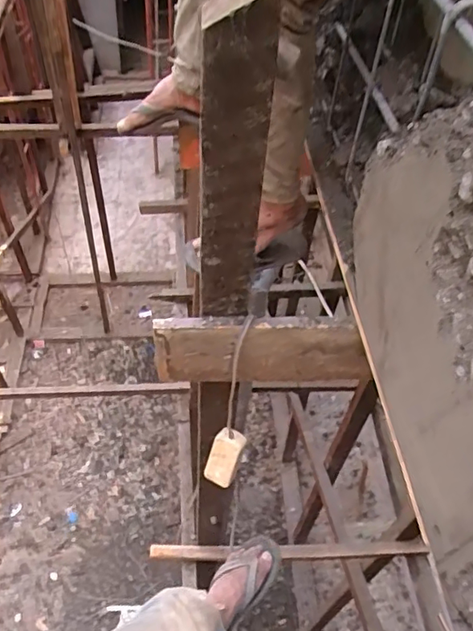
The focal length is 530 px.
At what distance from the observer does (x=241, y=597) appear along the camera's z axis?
0.998 m

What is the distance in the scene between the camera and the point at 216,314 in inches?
30.18

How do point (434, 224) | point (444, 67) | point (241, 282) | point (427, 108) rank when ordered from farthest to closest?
point (444, 67), point (241, 282), point (427, 108), point (434, 224)

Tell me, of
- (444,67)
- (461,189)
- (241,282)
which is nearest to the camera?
(461,189)

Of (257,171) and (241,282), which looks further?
(241,282)

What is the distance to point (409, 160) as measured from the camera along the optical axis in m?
0.588

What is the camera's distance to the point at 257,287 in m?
1.462

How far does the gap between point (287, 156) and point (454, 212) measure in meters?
0.456

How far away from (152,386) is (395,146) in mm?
1547

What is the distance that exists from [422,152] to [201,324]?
369 mm

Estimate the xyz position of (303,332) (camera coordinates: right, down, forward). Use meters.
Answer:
(0.098, 0.025, 0.770)

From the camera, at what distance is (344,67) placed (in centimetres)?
90.0

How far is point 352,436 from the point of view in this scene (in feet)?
7.155

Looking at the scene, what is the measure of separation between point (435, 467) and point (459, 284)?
0.194 metres

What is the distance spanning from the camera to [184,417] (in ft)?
6.341

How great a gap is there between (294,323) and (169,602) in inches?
15.66

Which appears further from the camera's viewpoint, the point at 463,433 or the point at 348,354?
the point at 348,354

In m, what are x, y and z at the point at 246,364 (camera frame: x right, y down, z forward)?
(0.015, 0.078, 0.835)

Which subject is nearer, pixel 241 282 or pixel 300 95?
pixel 241 282

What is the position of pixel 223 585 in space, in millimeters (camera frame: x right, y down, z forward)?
(-25, 526, 1021)

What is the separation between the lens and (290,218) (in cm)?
102.1

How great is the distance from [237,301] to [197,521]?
1.104 meters

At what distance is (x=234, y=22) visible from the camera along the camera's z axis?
1.476ft
